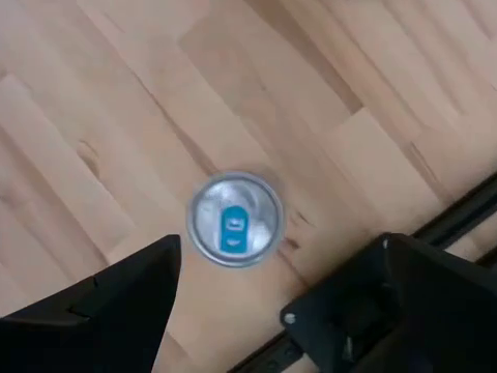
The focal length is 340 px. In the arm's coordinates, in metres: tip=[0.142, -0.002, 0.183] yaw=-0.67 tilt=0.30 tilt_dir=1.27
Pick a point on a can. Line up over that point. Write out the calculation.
Can: at (234, 210)
Spot straight below the gripper: (291, 191)
Gap right in the image ≈ -0.028 m
Gap up in the image ≈ 0.002 m
Image right, in the arm's axes = (cos(yaw), sin(yaw)) = (cos(-0.67), sin(-0.67)) = (0.784, -0.621)
Image up, in the arm's axes = (-sin(yaw), cos(yaw)) = (0.621, 0.784)
Move = gap right × image right + gap up × image up = -0.028 × (0.784, -0.621) + 0.002 × (0.621, 0.784) = (-0.021, 0.019) m
Target = tip + move = (0.142, -0.002) + (-0.021, 0.019) = (0.121, 0.017) m
Length of the move = √((-0.021)² + 0.019²) = 0.028 m
Already lined up (within 0.02 m)? 0.028 ≥ 0.02, so no
